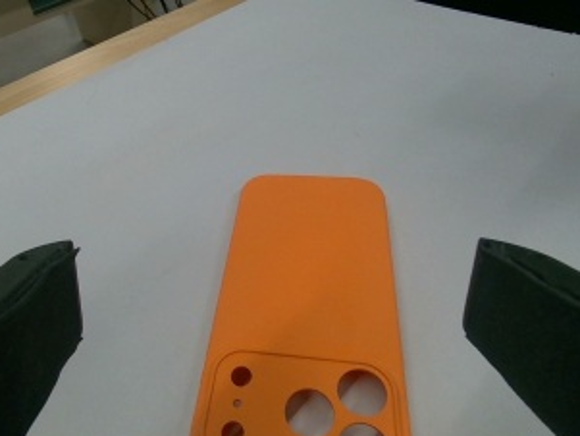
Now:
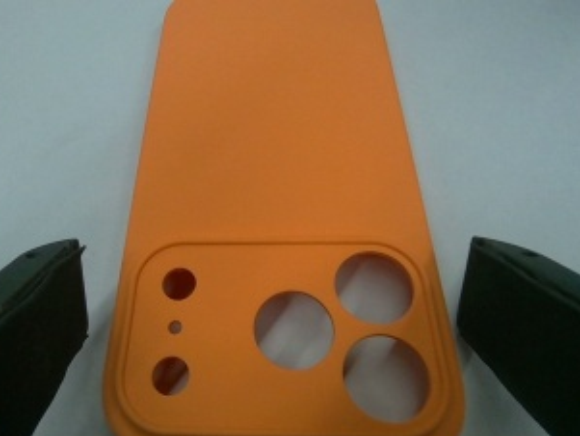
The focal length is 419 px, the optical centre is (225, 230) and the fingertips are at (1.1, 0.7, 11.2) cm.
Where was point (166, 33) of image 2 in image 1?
[243, 199]
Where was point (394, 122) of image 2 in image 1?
[387, 281]
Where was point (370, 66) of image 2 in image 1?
[375, 237]
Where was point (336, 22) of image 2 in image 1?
[355, 202]
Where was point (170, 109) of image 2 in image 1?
[242, 257]
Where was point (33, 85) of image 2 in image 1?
[149, 229]
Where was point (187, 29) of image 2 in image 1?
[257, 200]
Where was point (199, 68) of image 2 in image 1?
[262, 229]
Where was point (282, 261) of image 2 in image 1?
[305, 368]
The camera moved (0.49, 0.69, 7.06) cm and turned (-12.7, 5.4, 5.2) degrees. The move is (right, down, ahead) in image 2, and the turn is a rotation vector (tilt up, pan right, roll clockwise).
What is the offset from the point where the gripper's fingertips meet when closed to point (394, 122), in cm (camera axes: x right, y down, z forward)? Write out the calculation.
Match in image 1: (387, 281)
Lens distortion: small
With the camera's turn undone = (387, 281) rotated by (12.7, -5.4, -5.2) degrees = (343, 175)
Parallax in y = 175 - 122 = 53 px
Pixels from centre = 175 - 230 = -55 px
Depth = (focal length × move down - pixels from centre × move ahead) / parallax = (419 × 0.69 - (-55) × 7.06) / 53 = (289.11 - (-388.3)) / 53 = 677.41 / 53 = 12.8 cm
Right of the camera = (x - centre x) × depth / focal length = (394 - 225) × 12.8 / 419 = 5.2 cm
Down from the camera = (y - centre y) × depth / focal length = (122 - 230) × 12.8 / 419 = -3.3 cm
From the fingertips = (right, down, depth) - fingertips = (5.2, -3.3, 12.8) - (1.1, 0.7, 11.2) = (4.1, -4.0, 1.6) cm
Between the fingers? no
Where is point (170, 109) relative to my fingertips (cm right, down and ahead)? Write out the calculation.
Match in image 1: (242, 257)
Lens distortion: small
With the camera's turn undone = (242, 257) rotated by (12.7, -5.4, -5.2) degrees = (200, 164)
Parallax in y = 164 - 109 = 55 px
Pixels from centre = 164 - 230 = -66 px
Depth = (focal length × move down - pixels from centre × move ahead) / parallax = (419 × 0.69 - (-66) × 7.06) / 55 = (289.11 - (-465.96)) / 55 = 755.07 / 55 = 13.7 cm
Right of the camera = (x - centre x) × depth / focal length = (170 - 225) × 13.7 / 419 = -1.8 cm
Down from the camera = (y - centre y) × depth / focal length = (109 - 230) × 13.7 / 419 = -4.0 cm
From the fingertips = (right, down, depth) - fingertips = (-1.8, -4.0, 13.7) - (1.1, 0.7, 11.2) = (-2.9, -4.7, 2.5) cm
Between the fingers? no
